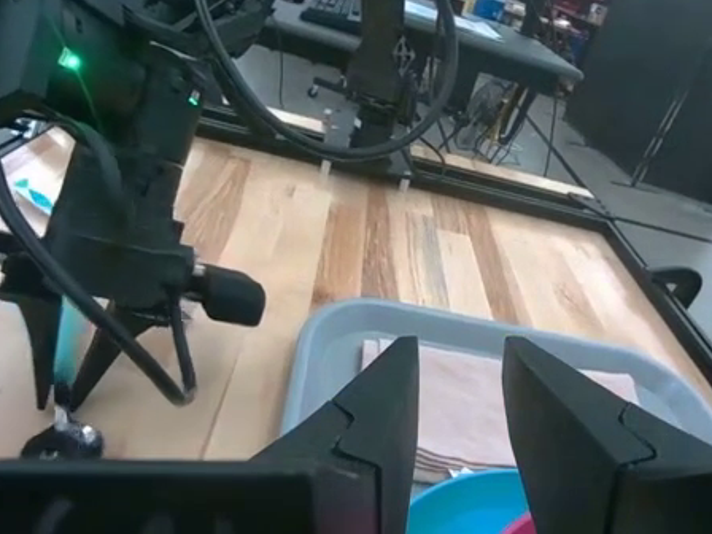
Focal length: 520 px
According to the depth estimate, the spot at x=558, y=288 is 22.6 inches from the camera.
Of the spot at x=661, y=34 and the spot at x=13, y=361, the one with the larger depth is the spot at x=661, y=34.
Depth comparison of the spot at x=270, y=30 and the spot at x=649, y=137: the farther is the spot at x=649, y=137.
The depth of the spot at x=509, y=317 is 19.7 inches.
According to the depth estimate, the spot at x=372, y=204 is 25.3 inches from the camera.
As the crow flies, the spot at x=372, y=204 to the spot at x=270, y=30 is 28.3 inches.
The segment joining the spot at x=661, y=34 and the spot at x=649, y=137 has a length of 29.2 inches.
